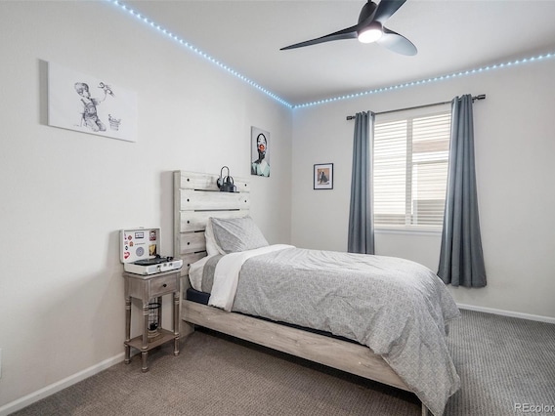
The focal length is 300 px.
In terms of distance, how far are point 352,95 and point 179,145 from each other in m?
2.61

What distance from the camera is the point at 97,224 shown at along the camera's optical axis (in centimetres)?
213

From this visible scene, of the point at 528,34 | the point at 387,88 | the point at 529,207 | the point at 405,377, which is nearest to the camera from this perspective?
the point at 405,377

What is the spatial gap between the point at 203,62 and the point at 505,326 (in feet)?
13.2

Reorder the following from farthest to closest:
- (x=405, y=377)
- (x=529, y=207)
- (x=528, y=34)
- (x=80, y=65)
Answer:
(x=529, y=207)
(x=528, y=34)
(x=80, y=65)
(x=405, y=377)

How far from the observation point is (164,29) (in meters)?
2.59

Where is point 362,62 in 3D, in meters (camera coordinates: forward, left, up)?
(3.25, -0.90, 1.55)

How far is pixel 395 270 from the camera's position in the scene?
7.00ft

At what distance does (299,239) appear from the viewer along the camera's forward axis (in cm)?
466

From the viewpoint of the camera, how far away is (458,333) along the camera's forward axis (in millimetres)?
2922

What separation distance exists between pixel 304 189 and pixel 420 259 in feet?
5.98

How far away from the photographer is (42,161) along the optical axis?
183 centimetres

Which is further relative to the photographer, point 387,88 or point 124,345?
point 387,88

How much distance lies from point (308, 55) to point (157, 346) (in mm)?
3033

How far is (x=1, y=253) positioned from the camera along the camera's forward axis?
166 centimetres

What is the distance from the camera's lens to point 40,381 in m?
1.82

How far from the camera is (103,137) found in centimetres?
217

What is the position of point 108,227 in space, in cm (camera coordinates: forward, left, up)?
(221, 126, -14)

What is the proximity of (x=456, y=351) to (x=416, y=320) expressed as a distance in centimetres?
125

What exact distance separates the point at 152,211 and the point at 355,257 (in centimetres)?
178

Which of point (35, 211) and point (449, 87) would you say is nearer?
point (35, 211)

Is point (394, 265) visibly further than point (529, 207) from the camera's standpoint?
No

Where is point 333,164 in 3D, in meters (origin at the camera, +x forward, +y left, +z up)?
(4.38, -0.80, 0.63)
